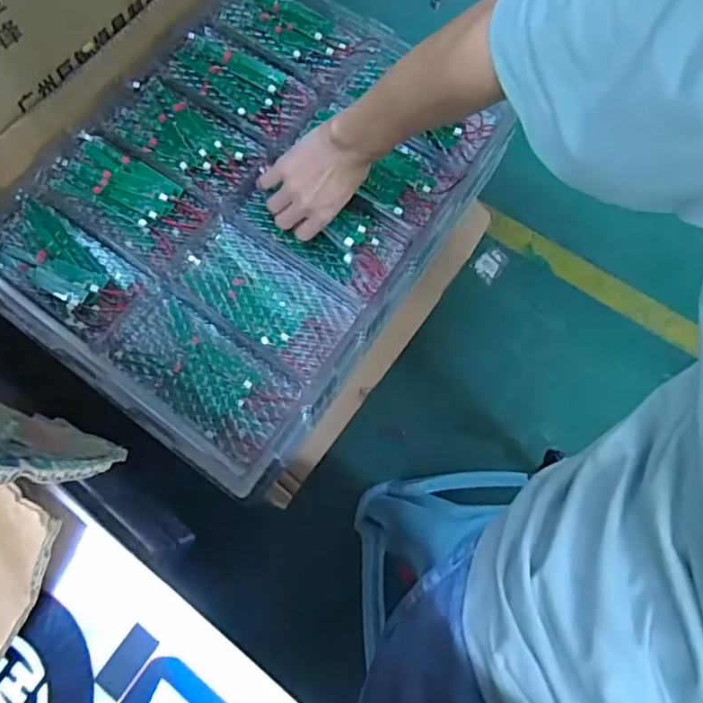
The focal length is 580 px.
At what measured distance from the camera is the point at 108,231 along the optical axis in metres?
0.623

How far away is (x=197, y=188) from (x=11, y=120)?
0.689 ft

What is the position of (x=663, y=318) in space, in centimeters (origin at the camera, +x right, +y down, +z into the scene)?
(55.2, -6.9, 108.0)

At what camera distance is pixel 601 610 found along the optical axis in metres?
0.372

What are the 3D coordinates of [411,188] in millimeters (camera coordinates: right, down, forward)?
(70, -196, 669)

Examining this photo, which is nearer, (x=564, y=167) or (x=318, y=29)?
(x=564, y=167)

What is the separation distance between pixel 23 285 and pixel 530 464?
2.594ft

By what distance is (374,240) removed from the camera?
652mm

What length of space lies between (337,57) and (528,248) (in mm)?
556

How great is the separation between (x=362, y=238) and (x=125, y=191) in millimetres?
278

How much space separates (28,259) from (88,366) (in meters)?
0.148

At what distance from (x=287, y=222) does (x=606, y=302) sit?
71.5cm

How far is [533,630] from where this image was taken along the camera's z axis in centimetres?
38.6

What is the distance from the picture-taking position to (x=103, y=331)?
59.6cm

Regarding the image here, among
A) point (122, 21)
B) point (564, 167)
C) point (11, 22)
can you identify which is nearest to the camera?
point (564, 167)

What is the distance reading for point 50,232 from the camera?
2.030 ft

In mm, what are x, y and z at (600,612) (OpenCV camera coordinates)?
(142, 147, 371)

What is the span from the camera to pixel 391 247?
0.655 metres

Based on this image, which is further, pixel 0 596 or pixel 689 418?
pixel 689 418

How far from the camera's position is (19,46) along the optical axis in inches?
20.87

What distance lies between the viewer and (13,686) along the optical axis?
0.623 feet

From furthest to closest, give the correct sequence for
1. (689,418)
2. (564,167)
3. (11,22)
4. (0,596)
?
(11,22) > (689,418) > (564,167) > (0,596)
